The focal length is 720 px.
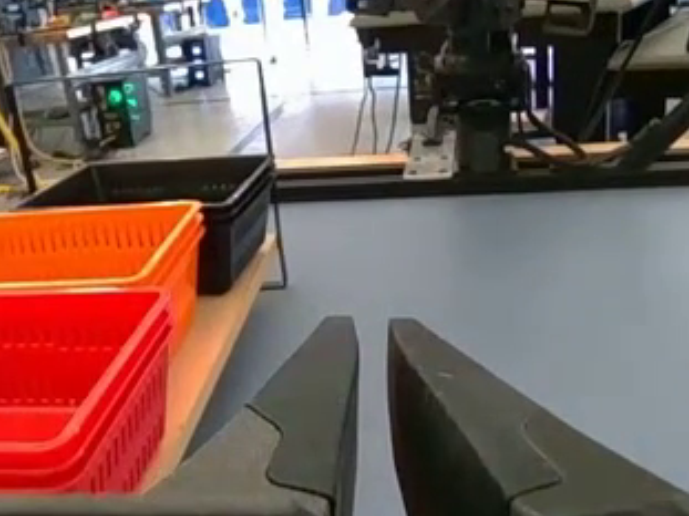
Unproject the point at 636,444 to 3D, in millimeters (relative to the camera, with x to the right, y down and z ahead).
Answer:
(147, 93, 370)

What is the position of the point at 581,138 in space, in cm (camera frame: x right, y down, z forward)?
(30.3, -15.4, 93.0)

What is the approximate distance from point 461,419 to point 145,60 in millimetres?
5043

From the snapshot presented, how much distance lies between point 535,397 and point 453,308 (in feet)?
0.398

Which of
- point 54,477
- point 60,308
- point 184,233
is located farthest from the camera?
point 184,233

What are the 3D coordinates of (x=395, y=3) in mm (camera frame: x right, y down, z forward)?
(39, -199, 556)

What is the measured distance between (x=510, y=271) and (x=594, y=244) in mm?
88

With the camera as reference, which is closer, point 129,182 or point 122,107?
point 129,182

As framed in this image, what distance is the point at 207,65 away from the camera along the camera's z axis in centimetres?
470.7

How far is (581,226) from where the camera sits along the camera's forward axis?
25.37 inches

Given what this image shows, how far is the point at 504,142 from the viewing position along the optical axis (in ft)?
2.482

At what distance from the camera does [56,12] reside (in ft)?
14.551

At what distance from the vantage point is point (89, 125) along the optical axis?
4.586m

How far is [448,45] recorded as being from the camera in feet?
2.251

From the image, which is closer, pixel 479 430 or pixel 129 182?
pixel 479 430

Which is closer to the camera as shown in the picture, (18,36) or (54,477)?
(54,477)

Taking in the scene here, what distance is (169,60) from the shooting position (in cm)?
470.8

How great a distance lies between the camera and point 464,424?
0.074 meters

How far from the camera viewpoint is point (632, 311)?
49.4 centimetres

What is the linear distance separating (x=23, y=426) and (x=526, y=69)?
0.575 metres

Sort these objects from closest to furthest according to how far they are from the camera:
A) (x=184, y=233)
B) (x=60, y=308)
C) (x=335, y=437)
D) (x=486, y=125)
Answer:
(x=335, y=437) → (x=60, y=308) → (x=184, y=233) → (x=486, y=125)

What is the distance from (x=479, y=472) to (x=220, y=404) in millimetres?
383

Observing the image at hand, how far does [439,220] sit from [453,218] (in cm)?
1.4
